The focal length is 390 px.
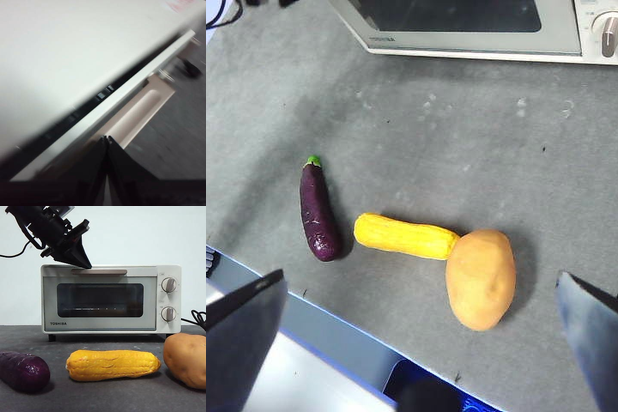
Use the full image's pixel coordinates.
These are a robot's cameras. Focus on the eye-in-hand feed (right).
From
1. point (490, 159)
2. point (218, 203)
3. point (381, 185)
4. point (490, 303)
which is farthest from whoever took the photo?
point (218, 203)

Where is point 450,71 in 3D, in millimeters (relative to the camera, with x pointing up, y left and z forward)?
(179, -51, 515)

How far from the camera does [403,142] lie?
1.665 ft

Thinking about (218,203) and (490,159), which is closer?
(490,159)

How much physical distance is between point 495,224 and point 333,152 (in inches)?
10.60

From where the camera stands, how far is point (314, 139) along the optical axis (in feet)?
1.927

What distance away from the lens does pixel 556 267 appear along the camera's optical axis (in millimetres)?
367

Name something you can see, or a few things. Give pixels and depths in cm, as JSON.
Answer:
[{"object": "potato", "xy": [481, 280], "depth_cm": 33.1}]

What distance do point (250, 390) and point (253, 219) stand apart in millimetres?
512

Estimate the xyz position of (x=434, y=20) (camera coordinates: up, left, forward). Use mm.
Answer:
(211, -26, 439)

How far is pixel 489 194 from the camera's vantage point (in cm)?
42.6

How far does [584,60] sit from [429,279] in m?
0.282

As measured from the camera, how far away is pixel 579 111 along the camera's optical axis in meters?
0.412

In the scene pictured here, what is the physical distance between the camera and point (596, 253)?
356 mm

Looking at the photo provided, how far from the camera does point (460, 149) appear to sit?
0.464m

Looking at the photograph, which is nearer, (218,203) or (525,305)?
(525,305)

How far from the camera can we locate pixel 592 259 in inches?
13.98

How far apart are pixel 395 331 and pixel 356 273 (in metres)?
0.089
